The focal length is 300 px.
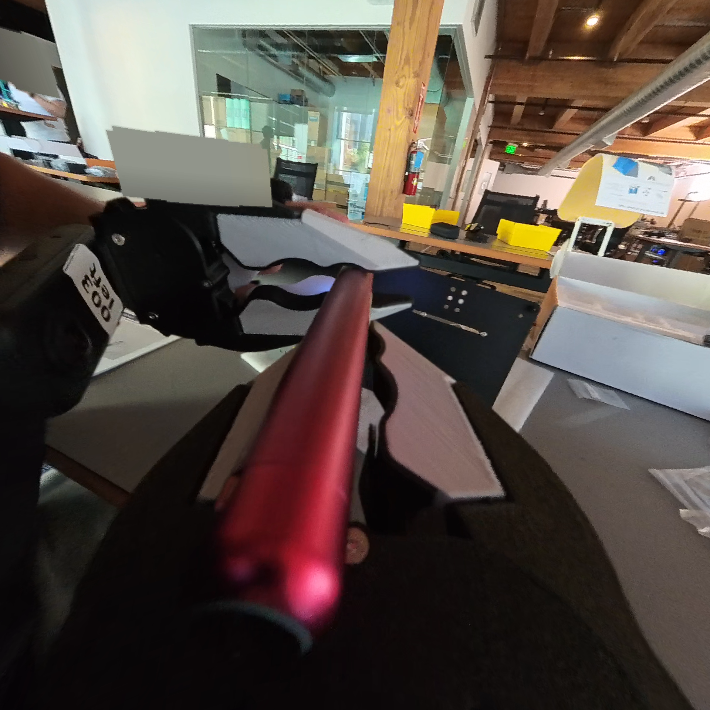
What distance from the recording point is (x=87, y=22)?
439.2 cm

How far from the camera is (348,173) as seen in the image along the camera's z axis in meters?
4.101

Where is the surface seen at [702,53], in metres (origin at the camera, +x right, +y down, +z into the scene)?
(3.657, -3.181, 3.139)

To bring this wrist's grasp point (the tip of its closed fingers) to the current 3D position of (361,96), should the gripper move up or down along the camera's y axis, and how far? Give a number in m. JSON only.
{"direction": "up", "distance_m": 3.228}

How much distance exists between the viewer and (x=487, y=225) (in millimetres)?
2526

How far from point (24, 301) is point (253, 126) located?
547.5cm

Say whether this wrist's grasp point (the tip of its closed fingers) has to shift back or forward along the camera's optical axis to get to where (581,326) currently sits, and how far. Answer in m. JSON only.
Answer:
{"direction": "forward", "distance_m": 0.250}

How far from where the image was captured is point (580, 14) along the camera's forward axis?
4297 mm

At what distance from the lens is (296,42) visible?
148.56 inches

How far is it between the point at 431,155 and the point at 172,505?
4693mm

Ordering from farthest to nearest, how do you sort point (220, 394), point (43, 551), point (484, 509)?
point (220, 394) > point (43, 551) > point (484, 509)

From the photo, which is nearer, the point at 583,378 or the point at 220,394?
the point at 220,394

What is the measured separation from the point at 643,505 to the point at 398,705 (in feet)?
1.053

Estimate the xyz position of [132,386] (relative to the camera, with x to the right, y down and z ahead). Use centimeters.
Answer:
(-21.4, 3.0, 28.6)

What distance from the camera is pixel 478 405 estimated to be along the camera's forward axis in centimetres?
8.6

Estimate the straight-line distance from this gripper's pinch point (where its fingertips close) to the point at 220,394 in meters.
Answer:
0.199

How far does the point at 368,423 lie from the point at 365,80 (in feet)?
15.810

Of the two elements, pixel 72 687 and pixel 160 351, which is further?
pixel 160 351

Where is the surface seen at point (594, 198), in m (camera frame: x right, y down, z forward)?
(0.894, -0.585, 1.110)

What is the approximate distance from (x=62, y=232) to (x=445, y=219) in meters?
1.856

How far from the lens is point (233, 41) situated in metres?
3.942

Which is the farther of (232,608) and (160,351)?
(160,351)

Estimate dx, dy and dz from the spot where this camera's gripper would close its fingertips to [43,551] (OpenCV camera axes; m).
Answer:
(-0.203, 0.144, 0.042)

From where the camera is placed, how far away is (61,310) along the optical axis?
0.111 metres

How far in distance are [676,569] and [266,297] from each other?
322 mm

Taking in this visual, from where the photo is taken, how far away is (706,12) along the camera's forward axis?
12.813ft

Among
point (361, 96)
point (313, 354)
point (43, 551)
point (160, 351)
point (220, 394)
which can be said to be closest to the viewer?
point (313, 354)
